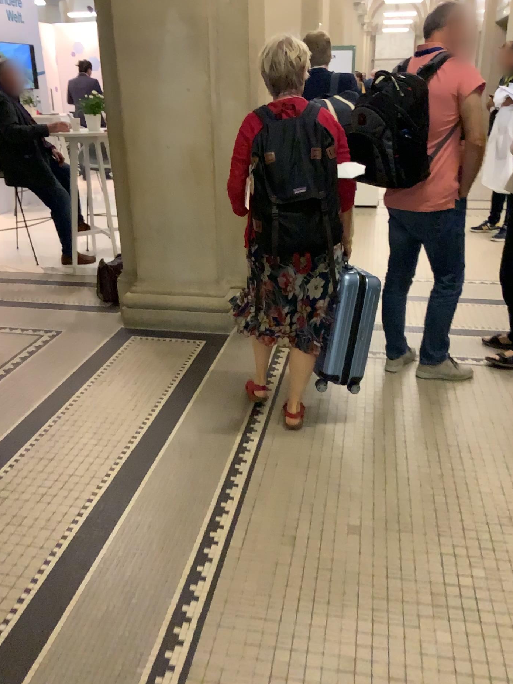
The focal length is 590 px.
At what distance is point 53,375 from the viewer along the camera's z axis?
10.6 ft

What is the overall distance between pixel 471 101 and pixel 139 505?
218 cm

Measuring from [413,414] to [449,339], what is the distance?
0.94 meters

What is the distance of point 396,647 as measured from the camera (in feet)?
5.36

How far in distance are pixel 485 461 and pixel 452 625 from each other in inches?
35.0

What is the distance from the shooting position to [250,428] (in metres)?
2.72

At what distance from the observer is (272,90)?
7.43 ft

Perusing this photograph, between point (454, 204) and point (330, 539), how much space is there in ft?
5.52

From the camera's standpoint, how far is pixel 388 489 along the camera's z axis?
2.28 metres

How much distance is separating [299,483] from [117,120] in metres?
2.35

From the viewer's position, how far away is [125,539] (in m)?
2.05

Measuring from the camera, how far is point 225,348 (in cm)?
358

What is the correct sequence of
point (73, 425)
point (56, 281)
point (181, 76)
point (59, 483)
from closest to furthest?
point (59, 483)
point (73, 425)
point (181, 76)
point (56, 281)

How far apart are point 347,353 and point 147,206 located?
172 centimetres

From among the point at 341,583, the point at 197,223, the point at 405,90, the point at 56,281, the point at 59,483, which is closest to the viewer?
the point at 341,583

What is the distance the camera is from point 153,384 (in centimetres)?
313

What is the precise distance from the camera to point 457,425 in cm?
269

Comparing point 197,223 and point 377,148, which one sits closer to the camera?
point 377,148

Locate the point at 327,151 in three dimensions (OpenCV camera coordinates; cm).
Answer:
(26, -69, 216)

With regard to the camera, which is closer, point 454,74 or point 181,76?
point 454,74

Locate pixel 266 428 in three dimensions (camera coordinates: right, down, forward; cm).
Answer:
(5, 40, 271)

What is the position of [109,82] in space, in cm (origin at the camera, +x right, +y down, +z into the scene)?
(-83, -147, 336)

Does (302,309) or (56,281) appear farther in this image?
(56,281)
